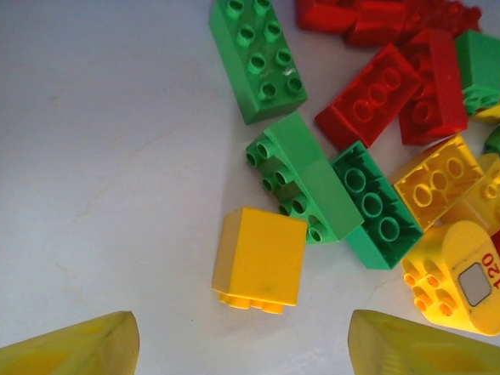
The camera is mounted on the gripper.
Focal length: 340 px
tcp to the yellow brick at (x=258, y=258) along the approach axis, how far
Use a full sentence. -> The fingertips would draw level with the yellow brick at (x=258, y=258) after a forward move of 4.9 centimetres.
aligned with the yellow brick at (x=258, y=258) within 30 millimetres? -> yes
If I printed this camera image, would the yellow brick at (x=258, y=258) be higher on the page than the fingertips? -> Yes.
